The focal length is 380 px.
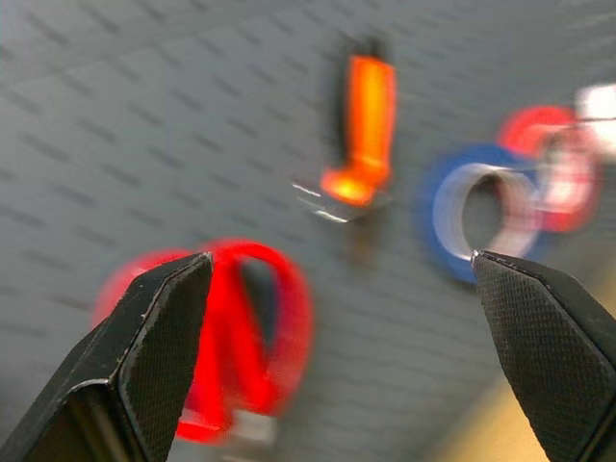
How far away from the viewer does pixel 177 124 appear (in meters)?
0.23

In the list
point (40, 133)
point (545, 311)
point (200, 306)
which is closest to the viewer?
point (545, 311)

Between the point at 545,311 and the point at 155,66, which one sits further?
the point at 155,66

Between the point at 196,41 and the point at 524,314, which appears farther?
the point at 196,41

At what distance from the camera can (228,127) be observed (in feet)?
0.78

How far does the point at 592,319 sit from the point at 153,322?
78 millimetres

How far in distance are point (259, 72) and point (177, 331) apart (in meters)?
0.21

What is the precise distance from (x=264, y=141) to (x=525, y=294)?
0.645ft

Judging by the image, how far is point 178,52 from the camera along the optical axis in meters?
0.22

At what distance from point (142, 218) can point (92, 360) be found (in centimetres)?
17.6

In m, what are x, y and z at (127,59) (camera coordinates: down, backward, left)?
(-0.098, -0.212, 0.101)

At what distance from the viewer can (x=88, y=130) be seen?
0.679 ft

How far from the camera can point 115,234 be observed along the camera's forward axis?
0.712 feet

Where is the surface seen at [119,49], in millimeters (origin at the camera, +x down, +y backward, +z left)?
(-103, -209, 104)

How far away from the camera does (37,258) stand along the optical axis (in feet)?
0.66

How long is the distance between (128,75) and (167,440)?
0.672 ft

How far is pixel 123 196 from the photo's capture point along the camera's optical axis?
0.713 feet

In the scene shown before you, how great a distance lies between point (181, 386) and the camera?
7.9 cm

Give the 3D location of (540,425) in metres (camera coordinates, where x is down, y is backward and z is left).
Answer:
(0.039, -0.075, -0.047)

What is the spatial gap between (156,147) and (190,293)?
0.16m

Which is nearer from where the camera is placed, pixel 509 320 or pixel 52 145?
pixel 509 320

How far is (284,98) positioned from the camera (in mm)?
250

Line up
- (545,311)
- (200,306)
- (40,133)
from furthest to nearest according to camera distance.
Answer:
(40,133) > (200,306) > (545,311)
